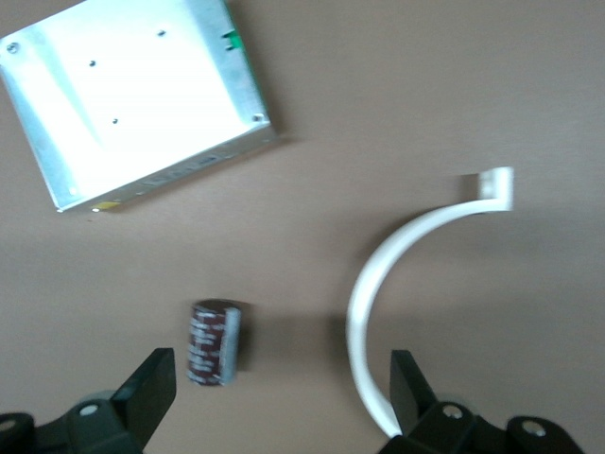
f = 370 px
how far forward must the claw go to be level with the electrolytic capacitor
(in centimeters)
5.1
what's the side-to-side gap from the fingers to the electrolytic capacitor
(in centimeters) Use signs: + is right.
-4.3
